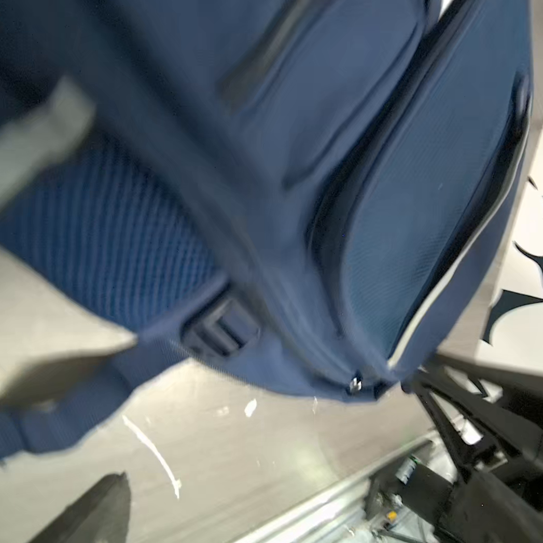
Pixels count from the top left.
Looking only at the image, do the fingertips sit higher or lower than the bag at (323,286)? Lower
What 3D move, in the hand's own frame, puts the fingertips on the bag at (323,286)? Right by 1.6 cm / up by 2.3 cm / forward by 7.9 cm
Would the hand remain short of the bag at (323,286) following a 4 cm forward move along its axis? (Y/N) Y
